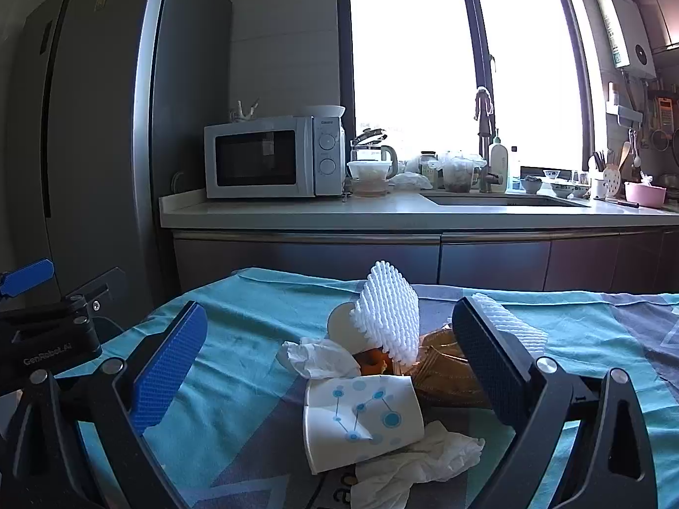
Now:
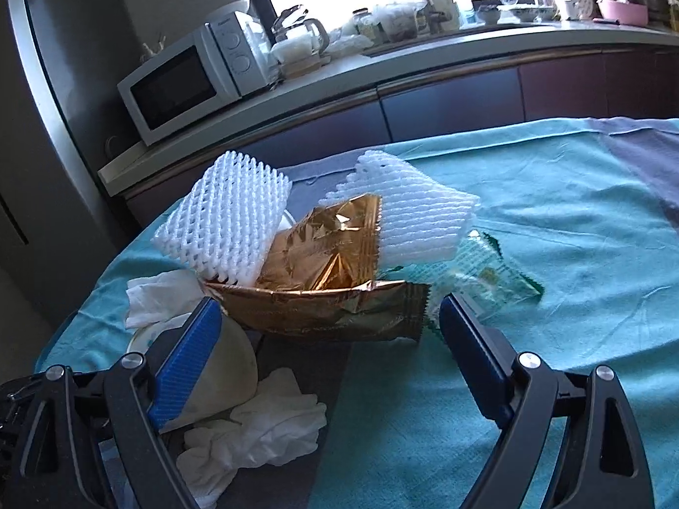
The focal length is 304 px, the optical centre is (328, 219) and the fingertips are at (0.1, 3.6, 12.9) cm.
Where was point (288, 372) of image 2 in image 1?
[440, 423]
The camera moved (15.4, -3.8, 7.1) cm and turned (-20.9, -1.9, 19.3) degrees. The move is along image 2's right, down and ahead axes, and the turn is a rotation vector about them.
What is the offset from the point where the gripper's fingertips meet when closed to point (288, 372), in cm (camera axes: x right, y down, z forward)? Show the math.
Match in image 1: (440, 423)
Lens distortion: too large to triangulate
Depth ≈ 15.2 cm
Right of the camera ≈ -2.2 cm
Down from the camera ≈ 8.5 cm
Offset = (right, down, depth) − fingertips = (-2.2, 8.5, 15.2) − (0.1, 3.6, 12.9) = (-2.3, 4.9, 2.3) cm
If I closed now, would that point be between the fingertips? no
